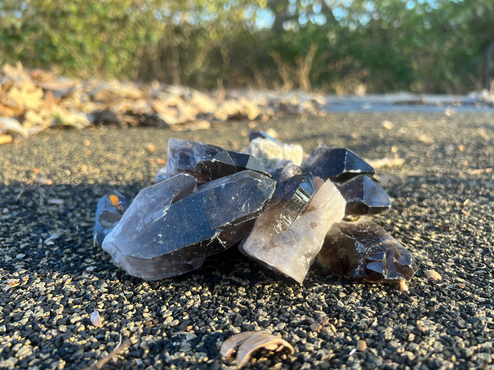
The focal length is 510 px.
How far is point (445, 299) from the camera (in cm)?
21.9
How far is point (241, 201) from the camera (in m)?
0.23
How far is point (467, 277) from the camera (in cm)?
23.4
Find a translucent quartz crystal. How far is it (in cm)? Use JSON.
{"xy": [186, 222], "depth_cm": 22.8}
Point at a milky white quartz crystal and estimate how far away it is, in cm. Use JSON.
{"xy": [297, 235], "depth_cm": 23.3}
